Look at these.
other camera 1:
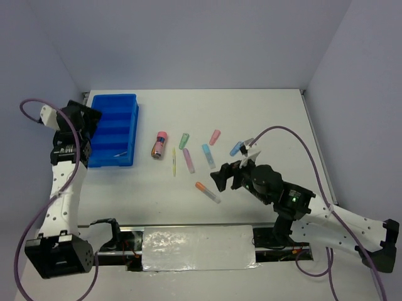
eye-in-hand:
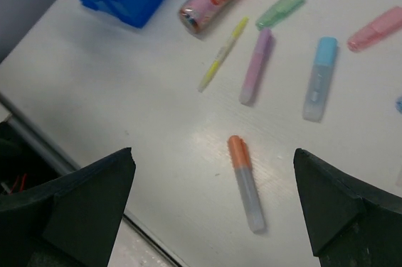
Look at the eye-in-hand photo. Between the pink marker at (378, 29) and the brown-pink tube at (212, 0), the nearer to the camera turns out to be the pink marker.
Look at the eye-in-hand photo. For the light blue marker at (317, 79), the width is 26 mm.
